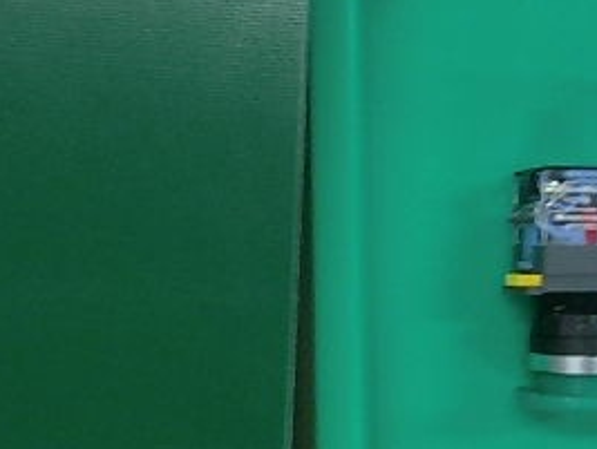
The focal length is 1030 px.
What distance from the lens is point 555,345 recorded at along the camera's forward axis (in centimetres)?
31.8

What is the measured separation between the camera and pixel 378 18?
0.34 m

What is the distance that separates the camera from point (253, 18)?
10.22 inches

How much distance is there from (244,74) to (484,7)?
0.11m

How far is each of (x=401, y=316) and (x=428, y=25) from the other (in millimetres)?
95

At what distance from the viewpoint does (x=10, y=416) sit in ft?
0.84

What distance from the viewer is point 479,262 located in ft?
1.12

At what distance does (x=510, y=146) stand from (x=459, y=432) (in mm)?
98

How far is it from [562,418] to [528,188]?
0.271 ft

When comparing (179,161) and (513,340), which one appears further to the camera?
(513,340)

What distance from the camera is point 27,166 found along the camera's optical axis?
0.26m

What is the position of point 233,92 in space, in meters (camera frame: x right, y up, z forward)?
(-0.016, 0.033, 0.260)

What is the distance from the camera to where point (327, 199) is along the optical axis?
0.31m

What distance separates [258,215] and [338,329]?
0.06 m

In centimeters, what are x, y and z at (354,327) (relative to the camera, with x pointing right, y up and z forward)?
(1.7, -3.1, 31.1)

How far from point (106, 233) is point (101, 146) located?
2.1 cm

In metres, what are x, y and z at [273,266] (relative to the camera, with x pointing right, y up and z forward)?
(-0.006, -0.011, 0.263)

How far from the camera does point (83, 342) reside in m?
0.26

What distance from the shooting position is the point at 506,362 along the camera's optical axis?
13.60 inches
